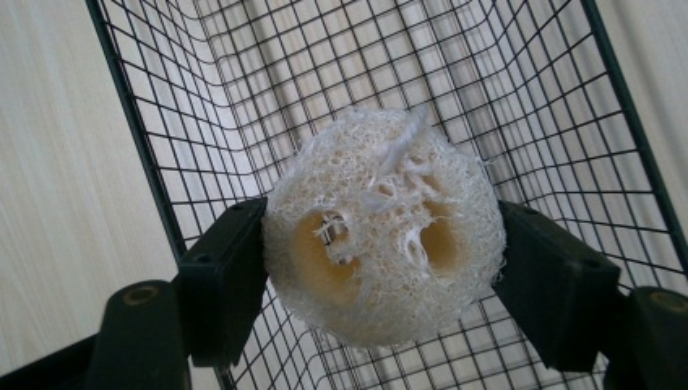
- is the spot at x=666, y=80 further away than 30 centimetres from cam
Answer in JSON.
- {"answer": false}
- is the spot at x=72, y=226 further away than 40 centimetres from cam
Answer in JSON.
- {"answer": false}
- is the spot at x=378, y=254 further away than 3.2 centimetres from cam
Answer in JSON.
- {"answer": true}
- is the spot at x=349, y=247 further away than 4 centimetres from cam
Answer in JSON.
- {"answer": true}
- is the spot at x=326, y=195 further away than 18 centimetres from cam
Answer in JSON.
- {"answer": false}
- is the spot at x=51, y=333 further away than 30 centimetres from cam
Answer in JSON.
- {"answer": false}
